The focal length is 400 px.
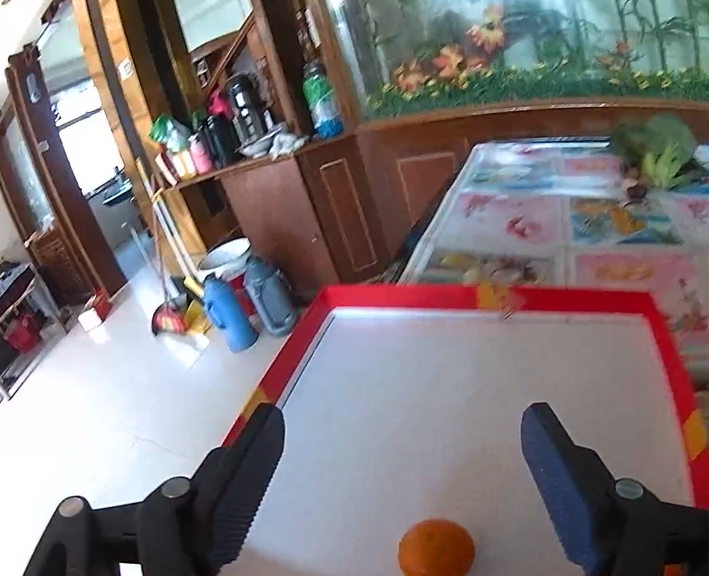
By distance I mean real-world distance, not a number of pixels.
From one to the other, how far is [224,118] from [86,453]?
60.83 inches

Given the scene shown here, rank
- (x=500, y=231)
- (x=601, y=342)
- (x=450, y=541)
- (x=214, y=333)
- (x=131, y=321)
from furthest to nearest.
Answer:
(x=131, y=321) > (x=214, y=333) > (x=500, y=231) > (x=601, y=342) > (x=450, y=541)

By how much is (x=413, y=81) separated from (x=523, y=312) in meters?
1.216

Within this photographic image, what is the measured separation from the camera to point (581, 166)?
0.483 m

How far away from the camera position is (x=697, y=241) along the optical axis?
274 millimetres

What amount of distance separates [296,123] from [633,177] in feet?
4.090

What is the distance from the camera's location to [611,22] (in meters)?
0.852

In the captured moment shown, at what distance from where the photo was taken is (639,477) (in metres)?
0.137

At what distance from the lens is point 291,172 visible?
135.9cm

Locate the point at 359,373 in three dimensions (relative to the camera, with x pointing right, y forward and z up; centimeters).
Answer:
(0.3, 25.7, -5.6)

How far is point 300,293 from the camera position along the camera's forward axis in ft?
5.595

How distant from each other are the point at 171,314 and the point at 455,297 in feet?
6.490

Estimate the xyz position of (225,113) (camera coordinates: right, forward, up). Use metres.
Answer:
(-0.579, 1.554, 0.763)

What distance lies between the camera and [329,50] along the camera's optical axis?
3.978 feet

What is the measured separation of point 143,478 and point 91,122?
14.075 ft

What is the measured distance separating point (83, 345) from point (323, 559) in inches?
113.31

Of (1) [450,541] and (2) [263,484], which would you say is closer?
(2) [263,484]

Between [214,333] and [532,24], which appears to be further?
[214,333]

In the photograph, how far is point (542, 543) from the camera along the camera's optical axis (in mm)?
132

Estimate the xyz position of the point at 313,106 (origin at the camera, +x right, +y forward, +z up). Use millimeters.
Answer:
(-162, 1312, 654)

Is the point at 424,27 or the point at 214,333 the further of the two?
the point at 214,333

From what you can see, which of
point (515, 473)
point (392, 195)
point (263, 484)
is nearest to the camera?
point (263, 484)

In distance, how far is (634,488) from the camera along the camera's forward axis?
0.058 metres
